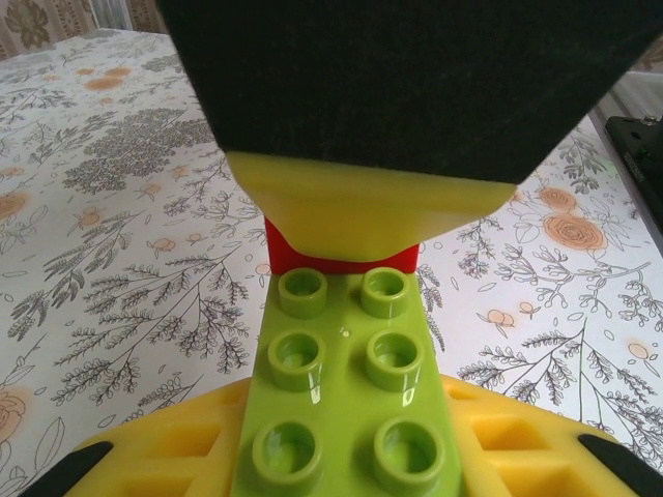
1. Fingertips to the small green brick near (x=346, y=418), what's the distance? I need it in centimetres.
Estimated at 3.3 cm.
